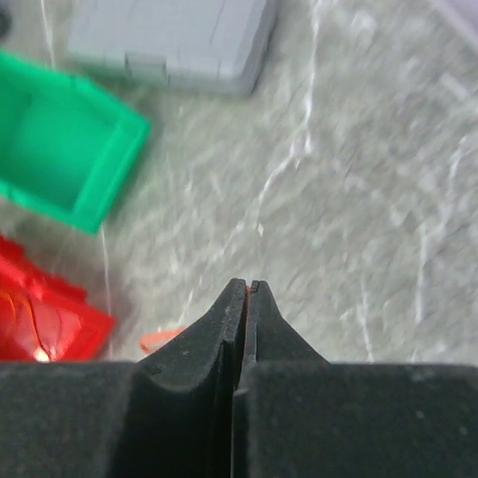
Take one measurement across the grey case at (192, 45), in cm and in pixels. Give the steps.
Physical size ≈ 20.0 cm
Opposite edges: (67, 45), (267, 45)
Size in pixels = 267 - 67 = 200 px
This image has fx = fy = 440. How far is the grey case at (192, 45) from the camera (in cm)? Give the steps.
Depth = focal length × physical size / size in pixels = 440 × 20.0 / 200 = 44.0 cm
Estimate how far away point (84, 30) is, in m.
0.434
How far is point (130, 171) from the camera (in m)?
0.439
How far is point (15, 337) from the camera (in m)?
0.417
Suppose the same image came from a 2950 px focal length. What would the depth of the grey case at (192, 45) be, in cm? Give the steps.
Depth = focal length × physical size / size in pixels = 2950 × 20.0 / 200 = 295.0 cm
